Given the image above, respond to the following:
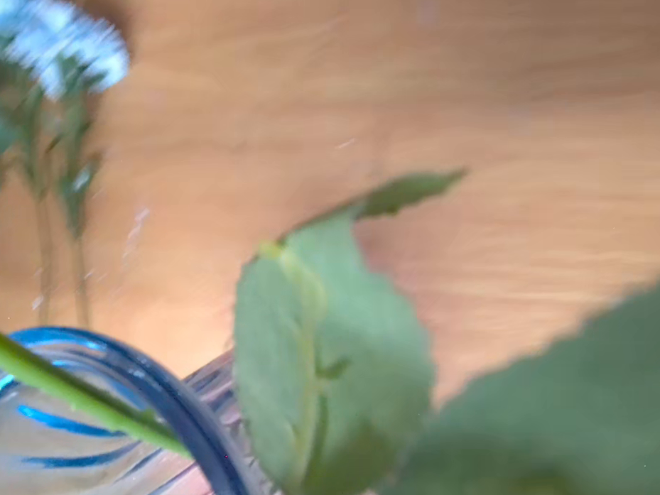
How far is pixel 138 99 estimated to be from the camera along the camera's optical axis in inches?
13.21

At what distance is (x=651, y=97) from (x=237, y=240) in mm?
230

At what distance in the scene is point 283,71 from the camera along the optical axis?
1.039 ft

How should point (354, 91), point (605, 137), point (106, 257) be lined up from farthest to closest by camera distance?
point (106, 257) > point (354, 91) > point (605, 137)

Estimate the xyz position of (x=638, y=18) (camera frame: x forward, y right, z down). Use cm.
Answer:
(28.3, 15.1, -10.7)

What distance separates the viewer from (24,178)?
0.350m

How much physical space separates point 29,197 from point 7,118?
0.199ft

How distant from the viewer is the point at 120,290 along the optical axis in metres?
0.325

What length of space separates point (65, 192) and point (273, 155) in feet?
0.554

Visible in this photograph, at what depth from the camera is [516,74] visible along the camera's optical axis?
0.291 meters

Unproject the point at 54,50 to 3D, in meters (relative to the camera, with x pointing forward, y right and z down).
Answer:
(0.310, -0.191, -0.128)

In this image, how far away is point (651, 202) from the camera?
0.898 feet

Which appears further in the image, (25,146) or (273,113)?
(25,146)

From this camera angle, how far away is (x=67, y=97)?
33.9 cm

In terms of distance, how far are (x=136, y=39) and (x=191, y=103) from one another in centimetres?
6.8

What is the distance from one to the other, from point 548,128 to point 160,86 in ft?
0.800

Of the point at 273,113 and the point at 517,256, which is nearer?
the point at 517,256

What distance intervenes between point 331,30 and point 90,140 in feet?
0.617

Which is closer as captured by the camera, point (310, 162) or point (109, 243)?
point (310, 162)

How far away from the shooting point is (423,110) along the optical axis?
0.979 feet

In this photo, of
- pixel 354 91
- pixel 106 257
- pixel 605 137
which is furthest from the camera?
pixel 106 257

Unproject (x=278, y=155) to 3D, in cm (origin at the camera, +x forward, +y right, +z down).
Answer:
(31.2, -3.5, -5.5)

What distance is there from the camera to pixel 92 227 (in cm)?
33.4
